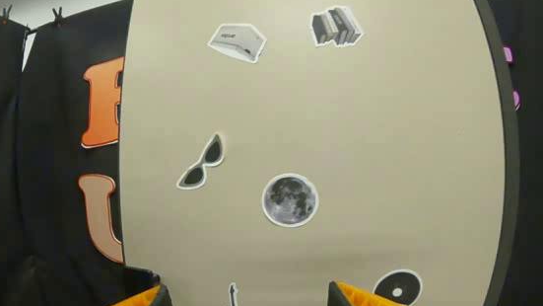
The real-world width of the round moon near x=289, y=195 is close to 4.6 cm.
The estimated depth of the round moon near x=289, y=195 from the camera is 26.7 cm.
